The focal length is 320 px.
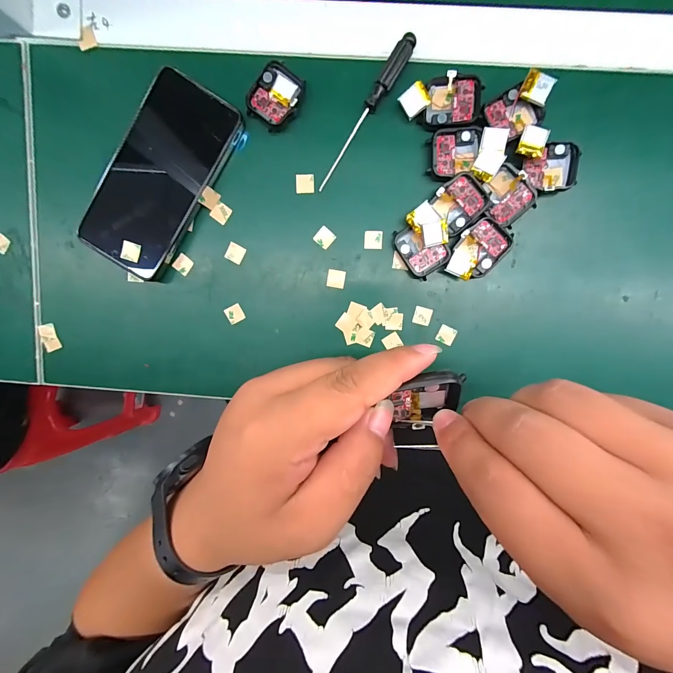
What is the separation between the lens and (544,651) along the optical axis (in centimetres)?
14.5

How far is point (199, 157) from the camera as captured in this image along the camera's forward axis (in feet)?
0.950

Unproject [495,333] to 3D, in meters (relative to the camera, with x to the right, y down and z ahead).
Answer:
(0.142, -0.003, 0.282)

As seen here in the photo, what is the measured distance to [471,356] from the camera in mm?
285

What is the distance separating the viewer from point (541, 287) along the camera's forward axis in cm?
27.6

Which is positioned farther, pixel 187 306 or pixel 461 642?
pixel 187 306

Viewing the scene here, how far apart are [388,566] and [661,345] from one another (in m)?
0.302

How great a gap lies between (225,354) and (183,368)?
43 millimetres

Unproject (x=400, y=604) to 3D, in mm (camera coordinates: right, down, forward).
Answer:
(33, 141, 166)

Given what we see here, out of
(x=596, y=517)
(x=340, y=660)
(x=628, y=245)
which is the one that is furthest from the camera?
(x=628, y=245)

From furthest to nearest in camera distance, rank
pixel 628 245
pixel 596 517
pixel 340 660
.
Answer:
pixel 628 245, pixel 340 660, pixel 596 517

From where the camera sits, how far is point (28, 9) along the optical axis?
0.258m

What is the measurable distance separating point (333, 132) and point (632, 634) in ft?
1.048

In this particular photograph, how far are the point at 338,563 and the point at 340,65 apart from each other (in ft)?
1.177

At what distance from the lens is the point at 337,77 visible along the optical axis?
0.255 m

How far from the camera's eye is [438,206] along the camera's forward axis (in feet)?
0.873

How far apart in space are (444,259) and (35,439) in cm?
88.2

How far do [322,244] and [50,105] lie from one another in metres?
0.271

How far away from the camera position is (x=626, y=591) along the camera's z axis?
88 millimetres

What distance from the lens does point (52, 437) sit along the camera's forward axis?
715 millimetres

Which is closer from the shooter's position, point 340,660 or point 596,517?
point 596,517

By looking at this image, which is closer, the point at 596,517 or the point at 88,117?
the point at 596,517

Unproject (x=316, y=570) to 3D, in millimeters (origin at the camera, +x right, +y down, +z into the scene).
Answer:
(-12, 137, 185)
